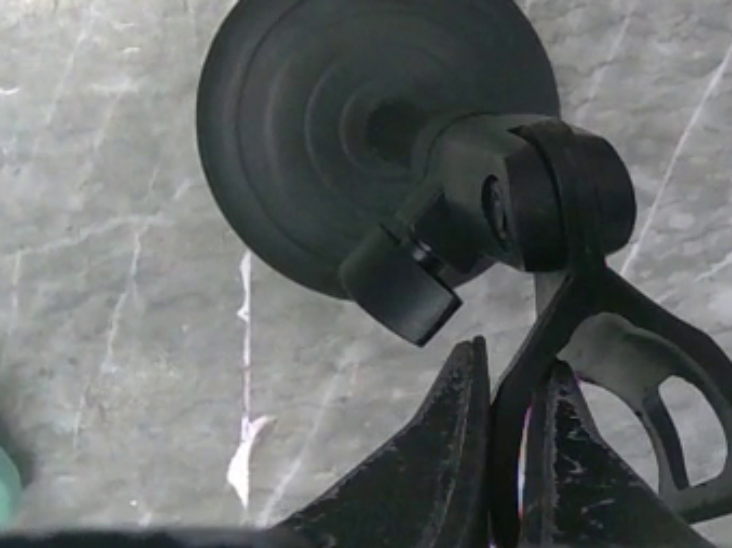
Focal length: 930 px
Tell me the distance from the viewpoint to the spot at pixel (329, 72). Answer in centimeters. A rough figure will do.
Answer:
Roughly 29 cm from the viewpoint.
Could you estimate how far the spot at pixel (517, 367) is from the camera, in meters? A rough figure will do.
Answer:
Approximately 0.13 m.
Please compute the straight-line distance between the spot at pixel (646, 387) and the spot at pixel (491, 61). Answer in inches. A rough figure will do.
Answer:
Approximately 7 in.
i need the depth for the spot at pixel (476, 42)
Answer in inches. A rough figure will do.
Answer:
Close to 12 in.
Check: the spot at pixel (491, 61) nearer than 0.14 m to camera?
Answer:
No.
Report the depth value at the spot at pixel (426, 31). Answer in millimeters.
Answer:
Estimated at 294 mm.
